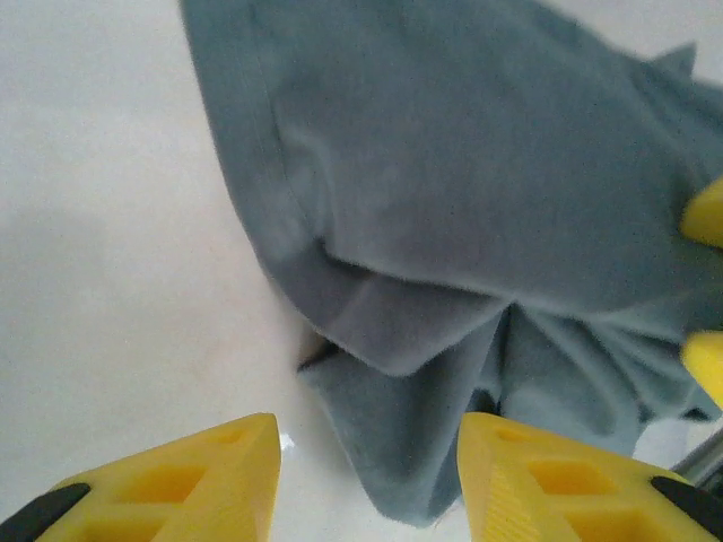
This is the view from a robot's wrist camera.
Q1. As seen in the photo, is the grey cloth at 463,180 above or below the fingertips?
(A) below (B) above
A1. B

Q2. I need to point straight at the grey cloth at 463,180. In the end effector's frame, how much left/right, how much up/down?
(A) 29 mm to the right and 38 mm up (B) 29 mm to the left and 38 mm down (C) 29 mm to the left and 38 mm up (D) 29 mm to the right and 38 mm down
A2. A

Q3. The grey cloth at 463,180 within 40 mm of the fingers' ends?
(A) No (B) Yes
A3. A

